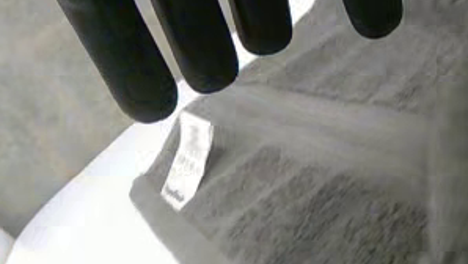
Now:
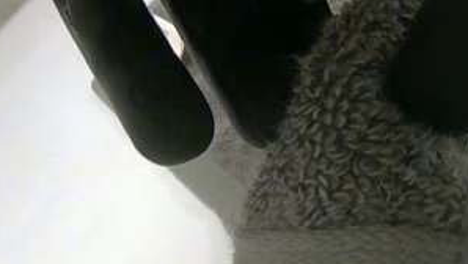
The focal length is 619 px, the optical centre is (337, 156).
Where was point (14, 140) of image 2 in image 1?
[125, 238]
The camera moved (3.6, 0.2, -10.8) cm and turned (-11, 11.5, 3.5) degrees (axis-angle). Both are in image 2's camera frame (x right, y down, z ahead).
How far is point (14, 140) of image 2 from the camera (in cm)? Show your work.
Match in image 1: (125, 238)
Lens distortion: small
Without the rotation = (125, 238) rotated by (11, -11.5, -3.5) degrees = (-21, 138)
Parallax in x = -21 − 14 = -35 px
Pixels from centre = -21 − 337 = -358 px
Depth = (focal length × move right − pixels from centre × move ahead) / parallax = (619 × 3.6 − (-358) × (-10.8)) / (-35) = (2228.4 − 3866.4) / (-35) = -1638 / (-35) = 46.8 cm
